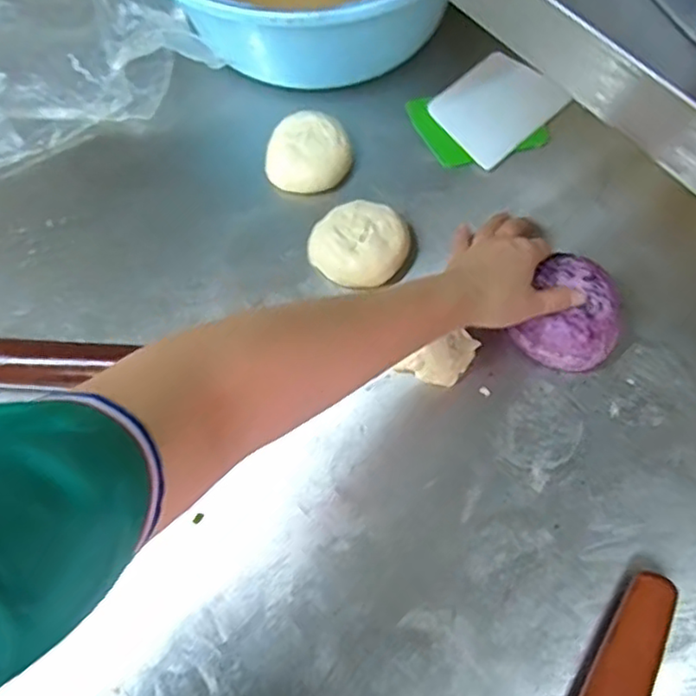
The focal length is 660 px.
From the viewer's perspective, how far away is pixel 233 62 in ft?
2.194

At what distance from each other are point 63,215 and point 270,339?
41.2cm

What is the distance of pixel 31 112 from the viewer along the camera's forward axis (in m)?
0.679

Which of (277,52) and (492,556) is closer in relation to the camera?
(492,556)

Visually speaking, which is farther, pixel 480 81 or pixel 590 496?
pixel 480 81

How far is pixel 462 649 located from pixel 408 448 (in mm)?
154

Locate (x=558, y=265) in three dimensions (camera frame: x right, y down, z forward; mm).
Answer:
(173, -68, 540)

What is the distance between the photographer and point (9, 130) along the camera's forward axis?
667 mm

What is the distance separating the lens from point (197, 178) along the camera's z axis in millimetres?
670

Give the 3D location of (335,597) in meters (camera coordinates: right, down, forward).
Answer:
(-0.010, 0.188, 0.494)

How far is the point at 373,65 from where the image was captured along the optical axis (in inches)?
26.00

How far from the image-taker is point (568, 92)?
67.6 cm

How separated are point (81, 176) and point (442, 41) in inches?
15.96

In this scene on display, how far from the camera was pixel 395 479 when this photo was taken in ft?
1.727

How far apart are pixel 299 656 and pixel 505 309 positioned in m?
0.297

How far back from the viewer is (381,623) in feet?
1.591

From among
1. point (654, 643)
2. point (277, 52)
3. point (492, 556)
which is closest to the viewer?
point (654, 643)

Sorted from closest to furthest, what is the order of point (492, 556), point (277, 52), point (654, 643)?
1. point (654, 643)
2. point (492, 556)
3. point (277, 52)

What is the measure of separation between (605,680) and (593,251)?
14.60 inches

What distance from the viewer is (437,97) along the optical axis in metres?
0.675

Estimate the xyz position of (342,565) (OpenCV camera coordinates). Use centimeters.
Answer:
(-0.4, 16.6, 50.3)

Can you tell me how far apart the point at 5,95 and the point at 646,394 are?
682mm

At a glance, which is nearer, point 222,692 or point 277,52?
point 222,692
